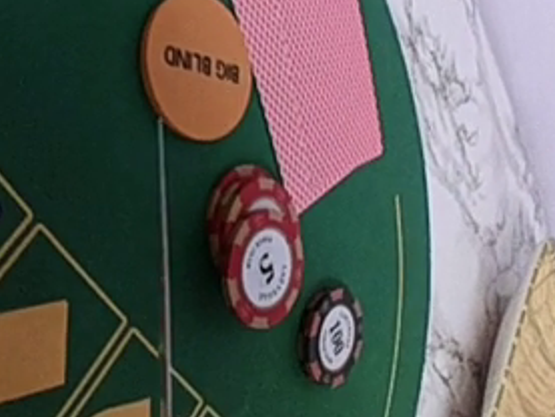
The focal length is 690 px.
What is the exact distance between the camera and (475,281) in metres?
0.43

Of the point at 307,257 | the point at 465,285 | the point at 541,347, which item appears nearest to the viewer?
the point at 307,257

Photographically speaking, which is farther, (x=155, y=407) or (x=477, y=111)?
(x=477, y=111)

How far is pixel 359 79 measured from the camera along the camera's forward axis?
30.2 centimetres

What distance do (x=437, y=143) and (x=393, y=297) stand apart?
0.10 metres

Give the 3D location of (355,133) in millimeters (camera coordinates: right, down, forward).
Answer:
(34, -32, 299)

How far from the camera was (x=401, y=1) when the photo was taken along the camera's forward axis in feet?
1.15

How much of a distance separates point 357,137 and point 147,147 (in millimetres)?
123

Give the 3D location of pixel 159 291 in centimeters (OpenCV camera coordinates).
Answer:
(-3.5, 2.6, 20.8)

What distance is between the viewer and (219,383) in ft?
0.76

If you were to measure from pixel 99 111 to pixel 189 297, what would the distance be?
67 mm

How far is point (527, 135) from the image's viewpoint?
0.51 meters

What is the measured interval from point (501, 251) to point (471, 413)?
0.11 metres

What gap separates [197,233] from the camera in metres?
0.22

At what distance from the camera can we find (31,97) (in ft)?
0.56

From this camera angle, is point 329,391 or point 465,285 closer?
point 329,391

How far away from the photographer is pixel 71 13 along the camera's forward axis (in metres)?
0.18

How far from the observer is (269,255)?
231 millimetres

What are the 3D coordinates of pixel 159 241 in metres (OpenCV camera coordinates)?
(-0.036, 0.010, 0.208)

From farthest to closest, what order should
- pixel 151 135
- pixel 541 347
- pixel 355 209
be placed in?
pixel 541 347
pixel 355 209
pixel 151 135

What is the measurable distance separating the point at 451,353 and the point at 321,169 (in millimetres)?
180

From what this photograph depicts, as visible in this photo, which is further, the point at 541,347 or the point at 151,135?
the point at 541,347

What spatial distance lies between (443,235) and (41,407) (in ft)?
0.87
